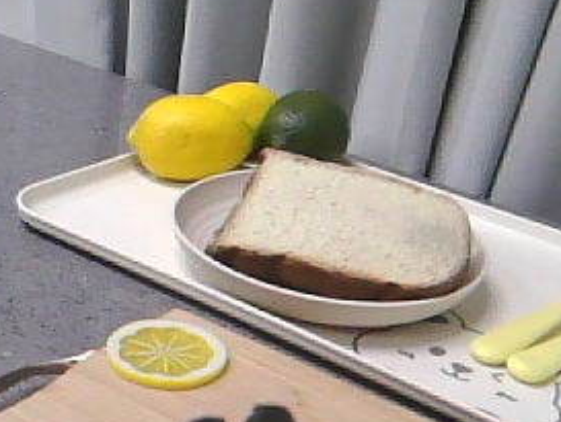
Q1. Straight-line distance, pixel (329,359) to pixel (500,233) in cm?
A1. 24.3

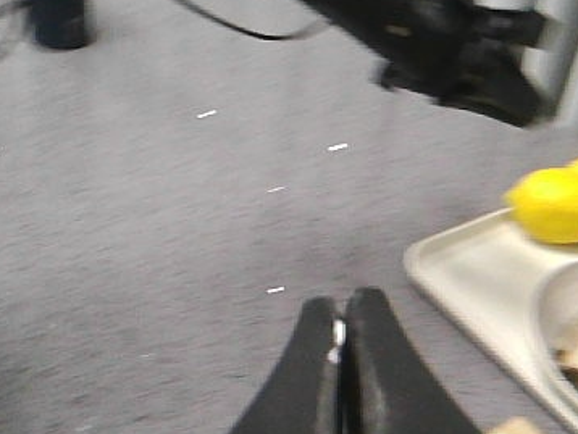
Q2. Straight-line distance, pixel (441,315) to pixel (317,329) in cm?
A2. 53.3

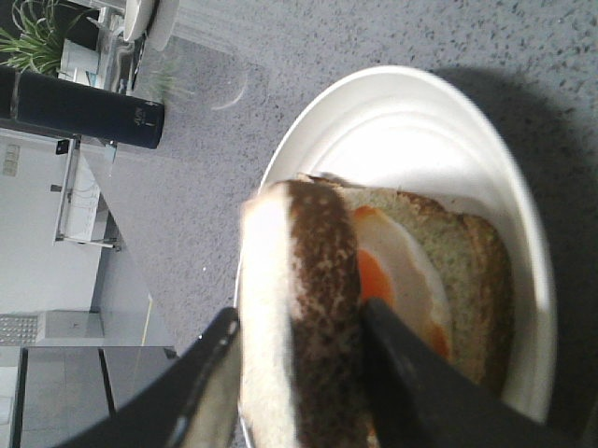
Q3. Straight-line distance, pixel (482,96) to pixel (501,300) in cm?
A3. 8.2

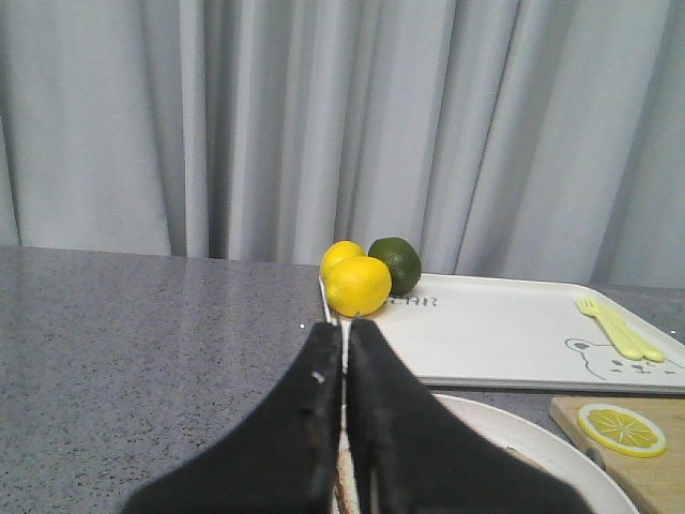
Q4. Straight-line distance, pixel (429,418) to pixel (161,152) in cm?
A4. 70.5

